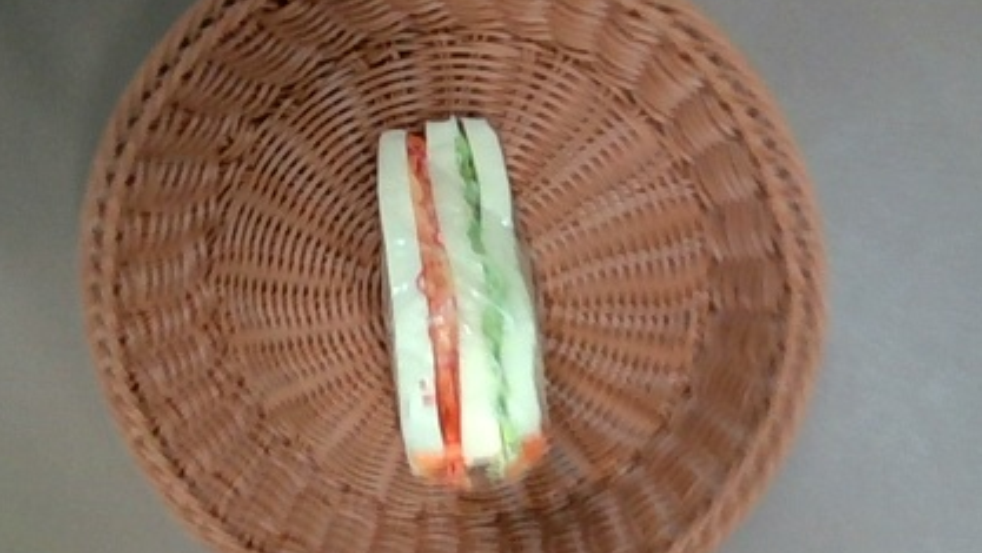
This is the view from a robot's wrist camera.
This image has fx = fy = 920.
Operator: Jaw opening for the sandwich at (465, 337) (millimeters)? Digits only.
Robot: 50
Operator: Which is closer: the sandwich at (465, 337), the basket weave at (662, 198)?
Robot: sandwich
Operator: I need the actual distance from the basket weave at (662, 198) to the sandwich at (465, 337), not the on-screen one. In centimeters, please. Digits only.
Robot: 11.8
